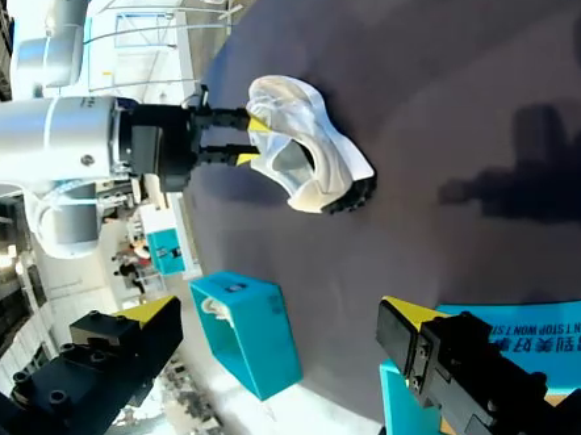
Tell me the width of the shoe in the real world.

Looks like 5.1 in.

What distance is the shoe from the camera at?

Roughly 14.2 in.

